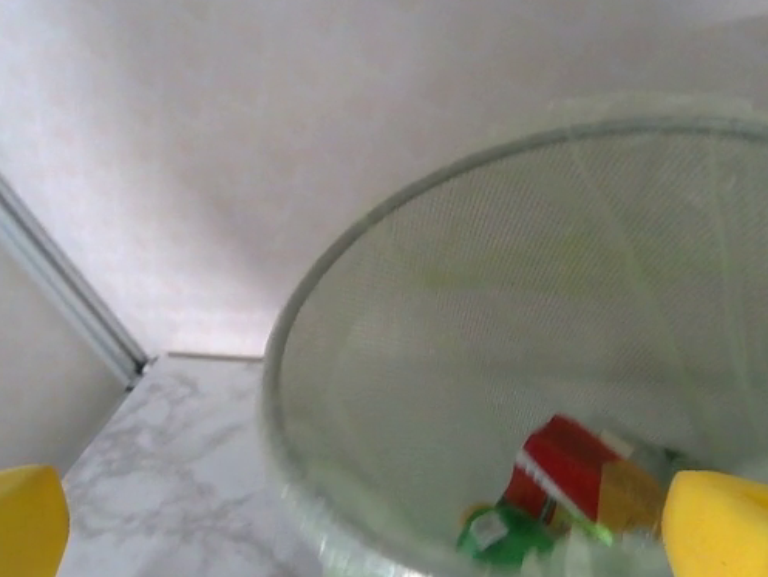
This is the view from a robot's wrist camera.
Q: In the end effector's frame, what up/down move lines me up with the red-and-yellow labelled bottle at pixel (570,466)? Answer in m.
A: In the gripper's own frame, the vertical correction needed to align with the red-and-yellow labelled bottle at pixel (570,466) is 0.181 m down.
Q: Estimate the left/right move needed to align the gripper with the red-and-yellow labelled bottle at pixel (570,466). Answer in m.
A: 0.120 m right to line up with the red-and-yellow labelled bottle at pixel (570,466).
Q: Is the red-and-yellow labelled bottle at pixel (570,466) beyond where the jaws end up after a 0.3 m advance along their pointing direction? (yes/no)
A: No
